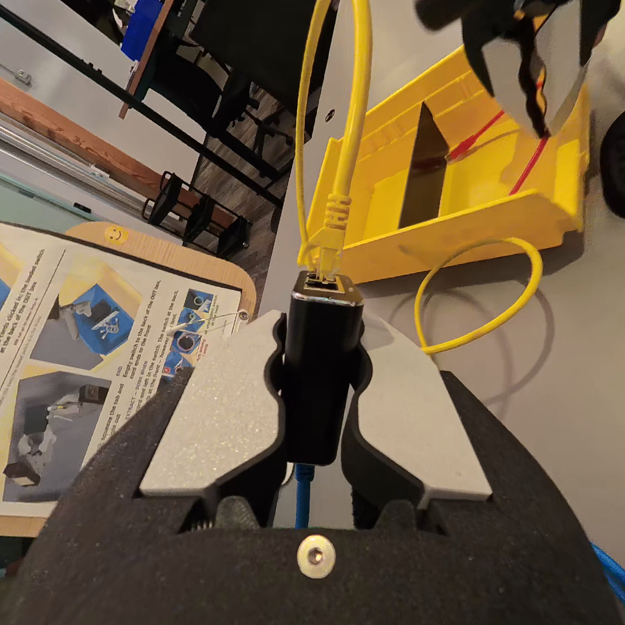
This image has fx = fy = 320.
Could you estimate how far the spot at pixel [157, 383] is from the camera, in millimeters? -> 374
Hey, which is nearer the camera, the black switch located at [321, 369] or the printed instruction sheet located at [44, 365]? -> black switch
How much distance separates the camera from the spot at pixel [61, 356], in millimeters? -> 348
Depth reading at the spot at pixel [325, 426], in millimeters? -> 100
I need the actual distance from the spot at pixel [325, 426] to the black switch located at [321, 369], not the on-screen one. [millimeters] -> 20
